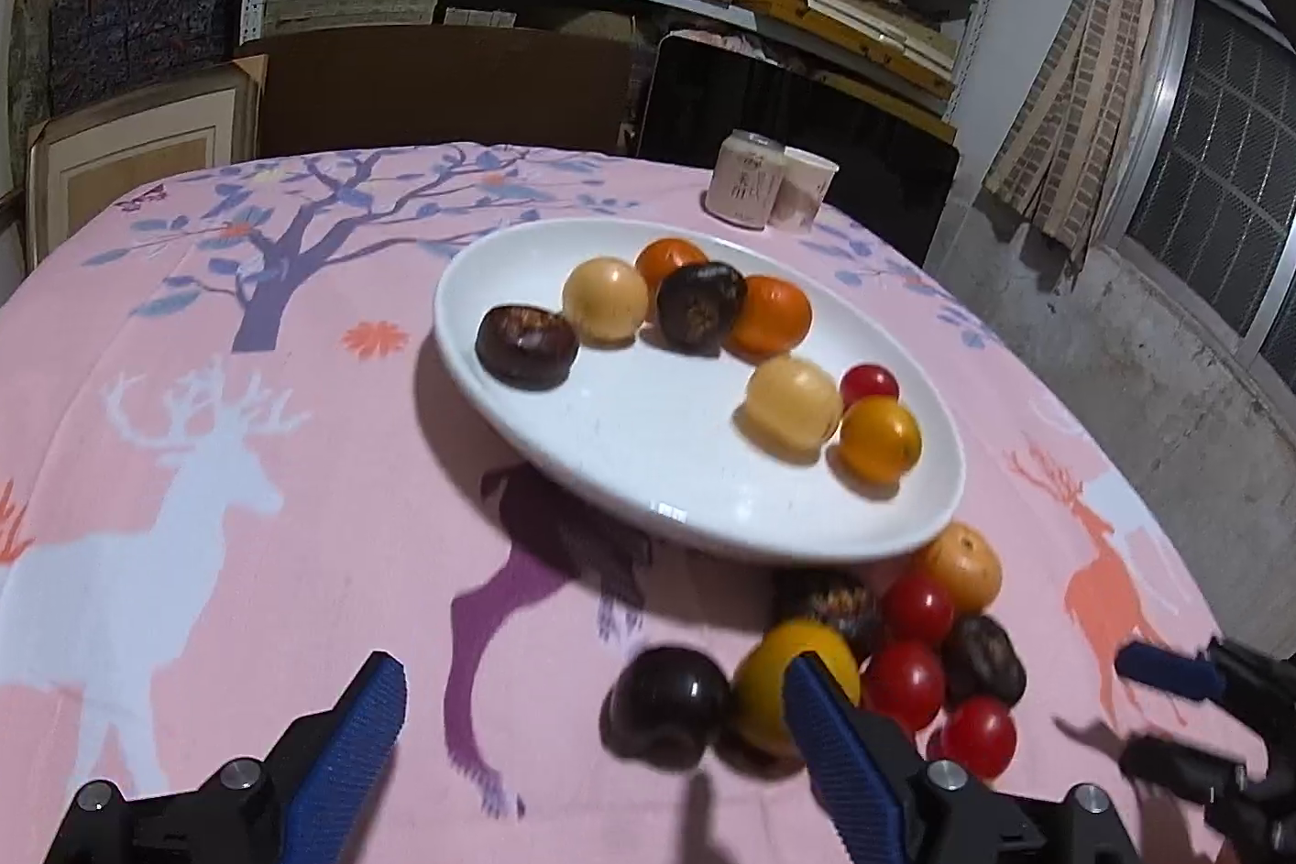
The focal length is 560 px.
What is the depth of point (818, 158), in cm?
46.9
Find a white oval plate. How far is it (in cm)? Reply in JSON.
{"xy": [639, 433], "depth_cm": 22.2}
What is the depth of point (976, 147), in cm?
113.7
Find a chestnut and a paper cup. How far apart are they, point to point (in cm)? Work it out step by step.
Chestnut: at (527, 346), depth ≈ 21.1 cm
Paper cup: at (807, 172), depth ≈ 44.9 cm
Difference across the image ≈ 35.8 cm
Depth difference = 44.9 - 21.1 = 23.8 cm
Total distance = sqrt(difference across the image^2 + depth difference^2) = sqrt(35.8^2 + 23.8^2) = 43.0 cm
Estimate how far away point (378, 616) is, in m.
0.156
